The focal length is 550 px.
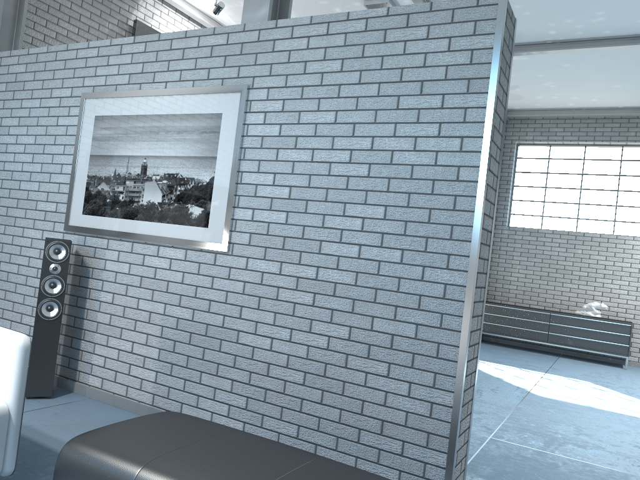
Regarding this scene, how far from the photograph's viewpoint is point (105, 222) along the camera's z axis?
150 inches

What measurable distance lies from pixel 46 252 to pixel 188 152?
3.72 ft

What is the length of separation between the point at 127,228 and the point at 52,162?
983 mm

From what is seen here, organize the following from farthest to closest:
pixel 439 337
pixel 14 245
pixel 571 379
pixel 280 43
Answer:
pixel 571 379, pixel 14 245, pixel 280 43, pixel 439 337

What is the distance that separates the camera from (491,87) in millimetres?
2645

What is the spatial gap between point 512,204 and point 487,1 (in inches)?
298

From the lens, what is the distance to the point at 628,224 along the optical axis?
892cm

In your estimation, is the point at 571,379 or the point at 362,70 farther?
the point at 571,379

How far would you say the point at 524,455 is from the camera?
12.0 feet

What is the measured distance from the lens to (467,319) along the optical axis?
103 inches

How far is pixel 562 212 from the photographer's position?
939cm

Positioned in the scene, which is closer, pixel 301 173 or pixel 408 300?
pixel 408 300

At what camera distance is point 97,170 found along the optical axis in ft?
12.8

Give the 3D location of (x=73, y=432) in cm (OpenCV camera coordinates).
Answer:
(-138, 108, 310)

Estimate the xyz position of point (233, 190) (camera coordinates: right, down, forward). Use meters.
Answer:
(-0.52, -0.29, 3.31)

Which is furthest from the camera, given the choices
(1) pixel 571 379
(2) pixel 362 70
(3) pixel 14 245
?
(1) pixel 571 379

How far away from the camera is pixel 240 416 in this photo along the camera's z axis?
3179 mm

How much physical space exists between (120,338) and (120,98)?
5.38ft

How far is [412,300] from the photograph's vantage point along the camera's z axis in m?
2.75

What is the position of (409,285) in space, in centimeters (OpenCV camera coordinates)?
(45, 23, 277)

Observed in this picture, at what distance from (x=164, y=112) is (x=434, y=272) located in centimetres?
208

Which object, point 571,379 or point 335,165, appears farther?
point 571,379

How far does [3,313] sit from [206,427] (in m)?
2.72
